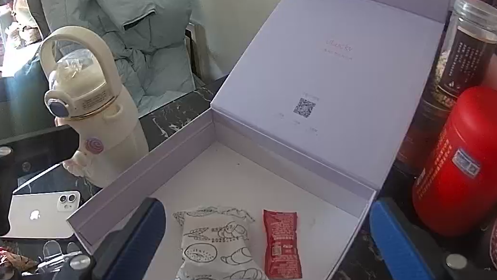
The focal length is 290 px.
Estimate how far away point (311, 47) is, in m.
0.355
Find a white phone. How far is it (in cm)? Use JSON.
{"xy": [43, 215], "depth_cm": 28.2}
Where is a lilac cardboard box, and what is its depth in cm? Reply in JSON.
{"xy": [303, 130], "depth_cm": 31.7}
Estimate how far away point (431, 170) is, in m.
0.278
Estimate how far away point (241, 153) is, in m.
0.381
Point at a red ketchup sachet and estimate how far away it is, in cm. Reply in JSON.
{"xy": [282, 256], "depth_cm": 27.1}
